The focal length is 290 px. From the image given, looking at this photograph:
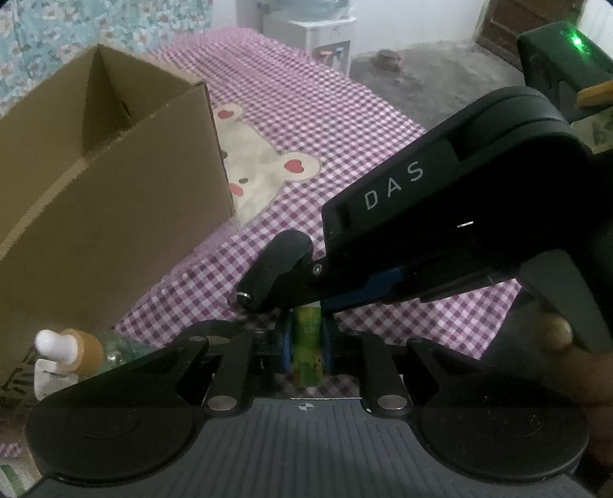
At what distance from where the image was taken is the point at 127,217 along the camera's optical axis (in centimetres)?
10.6

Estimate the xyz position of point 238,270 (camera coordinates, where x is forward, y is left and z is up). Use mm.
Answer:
(166, 40, -12)

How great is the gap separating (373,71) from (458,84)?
0.550 metres

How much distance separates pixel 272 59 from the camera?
0.299 m

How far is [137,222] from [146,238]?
14 millimetres

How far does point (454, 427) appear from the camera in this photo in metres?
0.046

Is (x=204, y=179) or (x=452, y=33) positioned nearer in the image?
(x=204, y=179)

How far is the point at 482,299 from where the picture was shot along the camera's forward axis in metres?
0.161

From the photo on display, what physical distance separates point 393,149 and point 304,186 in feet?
0.287

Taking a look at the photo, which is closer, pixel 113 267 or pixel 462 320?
pixel 113 267

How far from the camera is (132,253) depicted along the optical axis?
12.3 centimetres

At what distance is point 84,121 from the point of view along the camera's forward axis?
190 millimetres

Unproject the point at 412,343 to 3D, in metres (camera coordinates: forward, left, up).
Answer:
(0.088, -0.036, -0.031)

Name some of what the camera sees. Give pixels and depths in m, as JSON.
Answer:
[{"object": "black computer mouse", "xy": [276, 264], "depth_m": 0.159}, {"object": "open cardboard box", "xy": [115, 200], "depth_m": 0.095}, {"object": "green glue stick", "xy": [306, 362], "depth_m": 0.122}]

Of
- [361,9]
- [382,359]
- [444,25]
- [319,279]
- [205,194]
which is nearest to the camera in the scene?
[382,359]

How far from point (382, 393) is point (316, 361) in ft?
0.201

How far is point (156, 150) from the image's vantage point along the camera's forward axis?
3.82 inches

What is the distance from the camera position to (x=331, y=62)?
2.650ft
